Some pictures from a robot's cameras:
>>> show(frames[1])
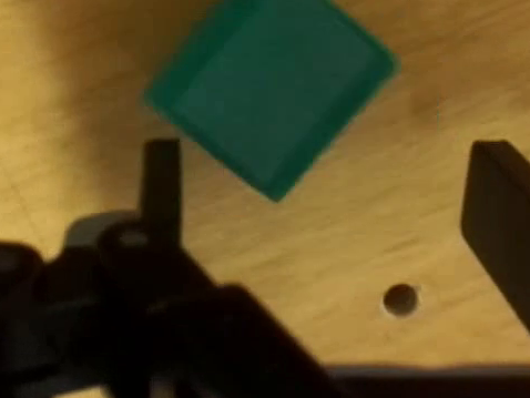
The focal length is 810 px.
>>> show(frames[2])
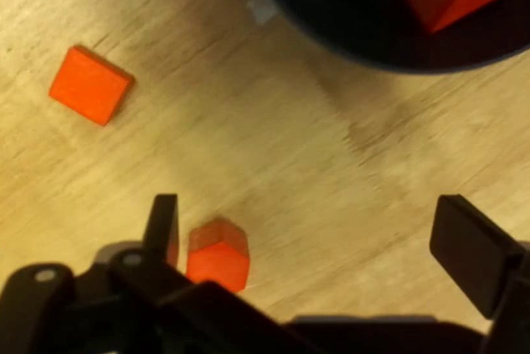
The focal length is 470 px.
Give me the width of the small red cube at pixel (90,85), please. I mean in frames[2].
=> 1.4 inches
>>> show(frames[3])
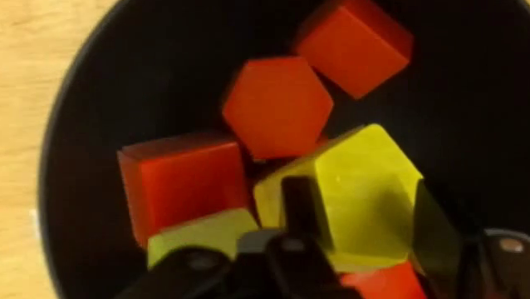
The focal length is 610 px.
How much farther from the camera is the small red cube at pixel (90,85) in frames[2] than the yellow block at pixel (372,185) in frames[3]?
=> 2.7 inches
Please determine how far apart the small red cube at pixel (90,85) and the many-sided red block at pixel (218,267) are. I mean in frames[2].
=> 4.6 inches
